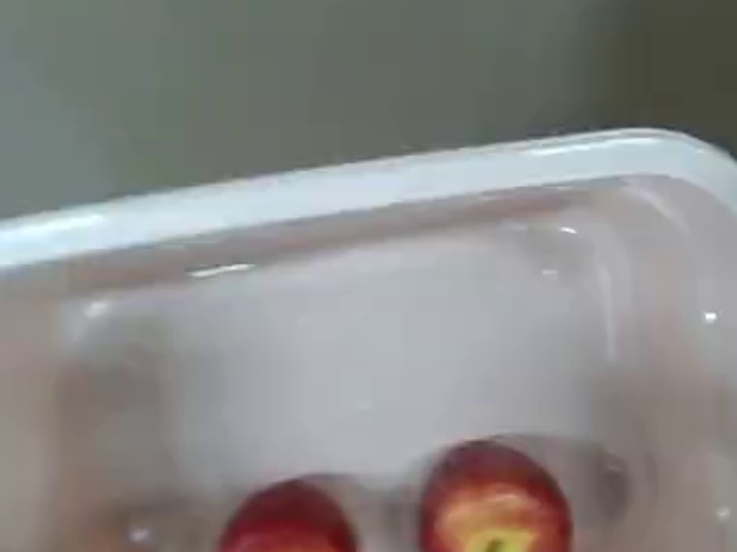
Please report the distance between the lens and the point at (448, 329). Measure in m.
I'd say 0.39 m.

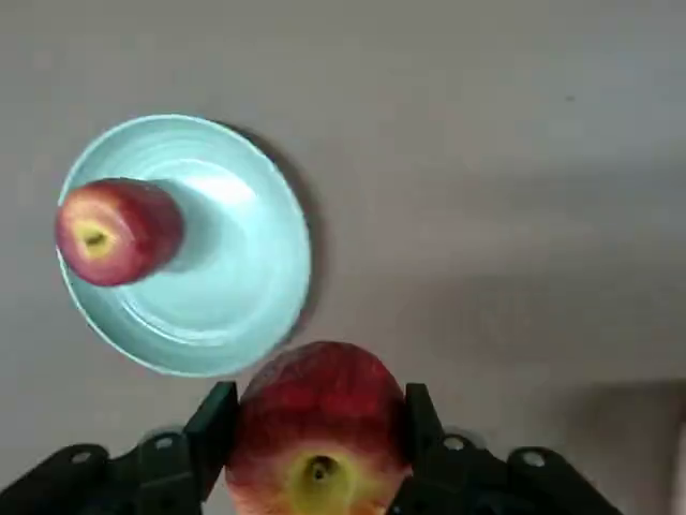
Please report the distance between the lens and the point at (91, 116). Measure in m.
I'd say 0.32 m.

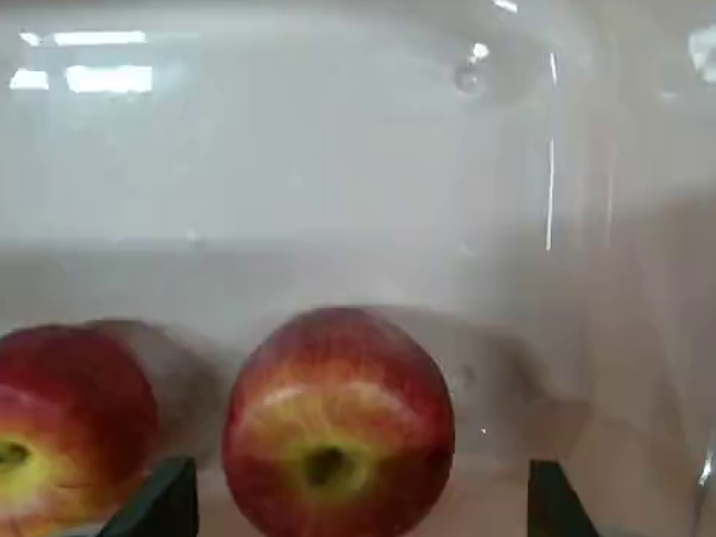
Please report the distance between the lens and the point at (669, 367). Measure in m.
I'd say 0.23 m.

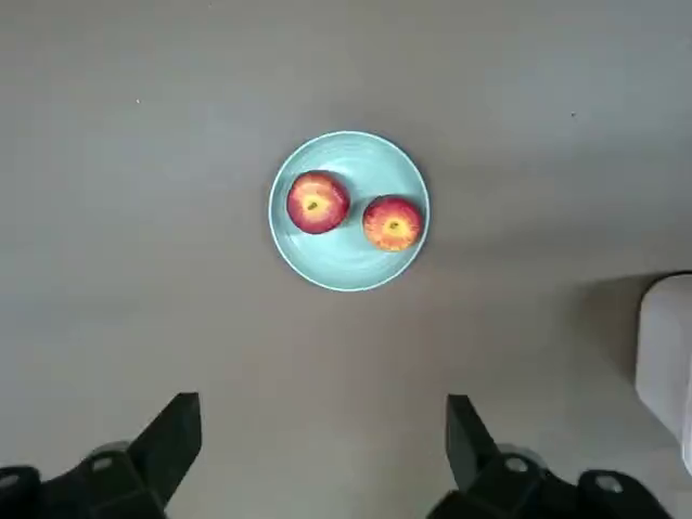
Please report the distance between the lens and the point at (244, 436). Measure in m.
I'd say 0.63 m.

